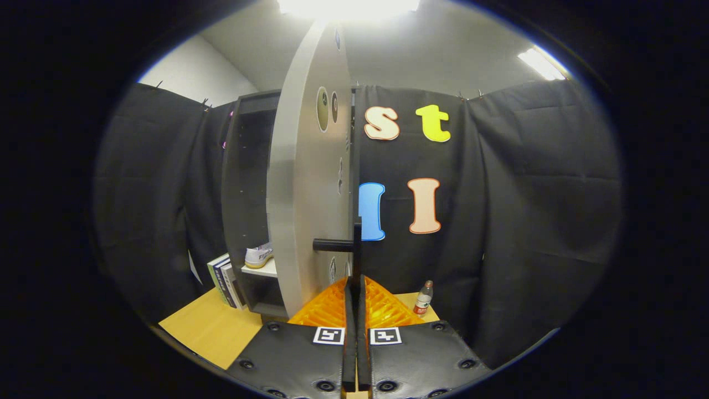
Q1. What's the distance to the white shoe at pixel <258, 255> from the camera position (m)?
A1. 0.475 m

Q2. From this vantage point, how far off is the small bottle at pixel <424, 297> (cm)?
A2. 55.9 cm

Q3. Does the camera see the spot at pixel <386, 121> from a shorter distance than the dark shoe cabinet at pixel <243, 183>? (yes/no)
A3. no

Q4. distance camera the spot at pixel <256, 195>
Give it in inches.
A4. 22.3 in

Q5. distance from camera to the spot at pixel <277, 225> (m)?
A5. 0.097 m

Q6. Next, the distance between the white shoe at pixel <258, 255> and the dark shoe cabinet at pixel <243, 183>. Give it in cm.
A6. 26.3 cm

